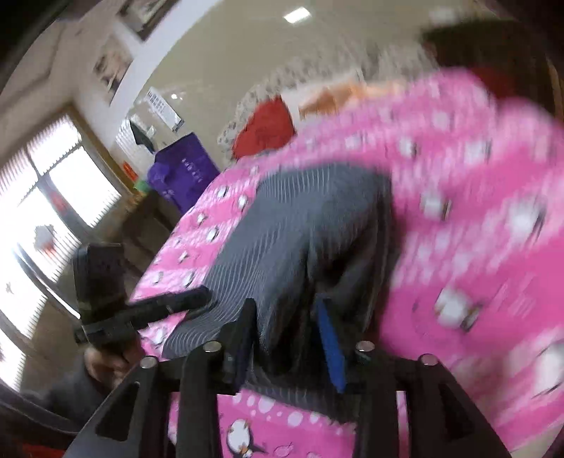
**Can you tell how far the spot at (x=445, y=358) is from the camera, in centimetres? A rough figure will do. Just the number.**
12

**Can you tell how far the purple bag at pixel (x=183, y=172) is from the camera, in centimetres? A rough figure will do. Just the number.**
87

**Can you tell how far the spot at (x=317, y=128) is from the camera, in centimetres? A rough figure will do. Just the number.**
56

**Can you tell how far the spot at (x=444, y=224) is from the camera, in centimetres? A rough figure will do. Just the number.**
20

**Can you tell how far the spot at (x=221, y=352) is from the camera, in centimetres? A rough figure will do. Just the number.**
8

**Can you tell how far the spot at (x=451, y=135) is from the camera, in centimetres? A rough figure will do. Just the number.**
24

